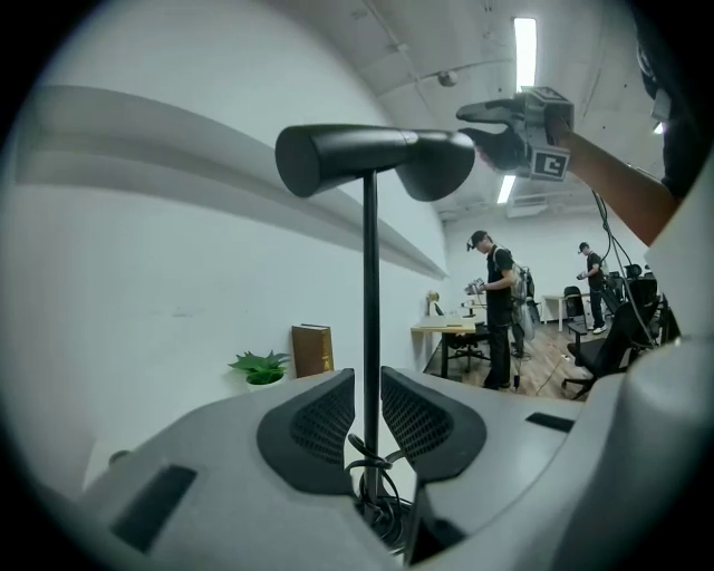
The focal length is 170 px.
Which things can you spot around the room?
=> Plant, brown book-like object, desks, chairs, people, ceiling lights, cables
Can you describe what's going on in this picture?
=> A wide, fisheye view shows a white-walled room with a black pole and gripper-like black pads in the foreground, and a gloved hand reaching in near the top of the pole. In the background, people in dark clothes and caps stand among desks and office chairs.
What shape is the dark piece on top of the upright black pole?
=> It is a rounded, cylinder-like bar lying crosswise on the pole.
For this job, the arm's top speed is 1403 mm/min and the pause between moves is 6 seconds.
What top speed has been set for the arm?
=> 1403 mm/min
By how much does the camera's distance to pixel (427, 239) exceed its distance to pixel (248, 225)? Tell me briefly.
=> About 61.6 inches further away.
I want to know how far the stem seen at (368, 313) is from pixel (432, 335). Tell me briefly.
=> Around 108.1 inches.
